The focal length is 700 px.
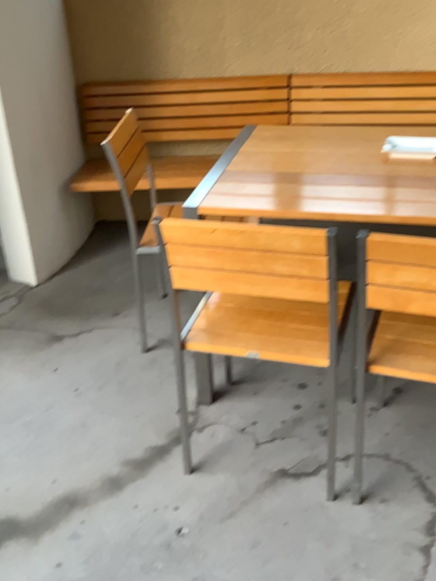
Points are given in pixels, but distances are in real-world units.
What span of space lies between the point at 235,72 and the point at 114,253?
3.66 feet

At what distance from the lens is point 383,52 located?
331cm

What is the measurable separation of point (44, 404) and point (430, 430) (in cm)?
131

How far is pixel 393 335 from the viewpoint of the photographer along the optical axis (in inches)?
76.5

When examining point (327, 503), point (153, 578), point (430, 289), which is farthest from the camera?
point (327, 503)

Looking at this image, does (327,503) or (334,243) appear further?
(327,503)

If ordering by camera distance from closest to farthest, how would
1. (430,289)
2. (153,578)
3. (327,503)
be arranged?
1. (430,289)
2. (153,578)
3. (327,503)

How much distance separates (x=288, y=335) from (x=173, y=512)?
0.60m

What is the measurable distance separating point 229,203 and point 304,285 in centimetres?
52

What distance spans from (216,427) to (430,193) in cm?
101

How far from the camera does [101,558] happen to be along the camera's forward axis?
190 centimetres

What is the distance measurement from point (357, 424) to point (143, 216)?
108 cm

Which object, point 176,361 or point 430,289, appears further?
point 176,361

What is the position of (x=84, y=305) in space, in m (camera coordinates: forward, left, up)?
(3.12, 0.59, -0.07)

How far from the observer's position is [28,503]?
209 cm

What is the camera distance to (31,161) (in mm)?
3144

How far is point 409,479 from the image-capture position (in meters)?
2.09

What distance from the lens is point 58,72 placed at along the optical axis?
3.48 metres

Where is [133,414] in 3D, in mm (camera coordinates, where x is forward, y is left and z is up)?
(2435, 288, -421)

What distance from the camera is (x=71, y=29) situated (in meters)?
3.44

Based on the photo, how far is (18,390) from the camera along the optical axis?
8.48 feet

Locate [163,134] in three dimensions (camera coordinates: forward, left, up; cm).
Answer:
(357, 28, 80)
